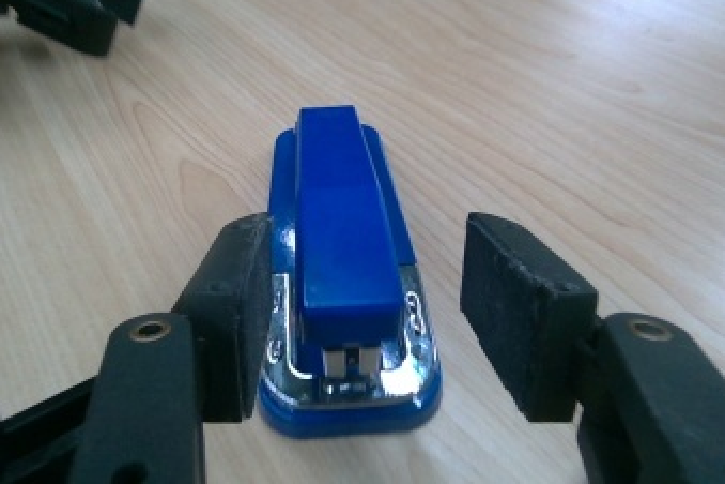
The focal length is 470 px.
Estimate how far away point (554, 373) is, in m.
0.07
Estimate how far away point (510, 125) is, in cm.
23.4
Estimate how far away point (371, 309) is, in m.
0.10
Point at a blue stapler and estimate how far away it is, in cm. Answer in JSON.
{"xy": [334, 215], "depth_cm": 11.7}
